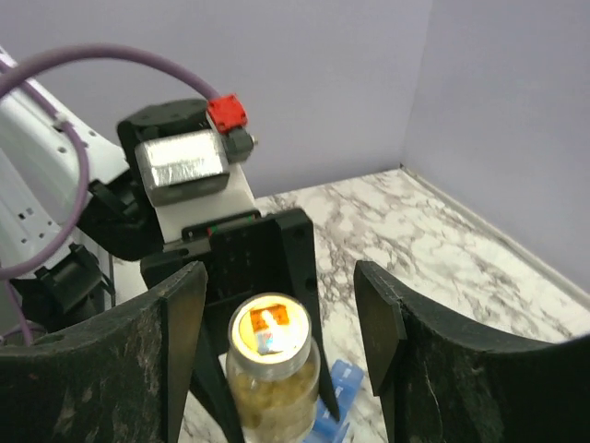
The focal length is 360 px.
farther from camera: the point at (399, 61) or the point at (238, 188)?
The point at (399, 61)

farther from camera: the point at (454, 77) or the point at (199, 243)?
The point at (454, 77)

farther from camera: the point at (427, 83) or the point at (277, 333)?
The point at (427, 83)

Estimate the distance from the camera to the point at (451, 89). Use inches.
31.2 inches

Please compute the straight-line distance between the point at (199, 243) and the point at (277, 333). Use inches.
3.1 inches

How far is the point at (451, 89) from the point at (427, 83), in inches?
3.0 inches

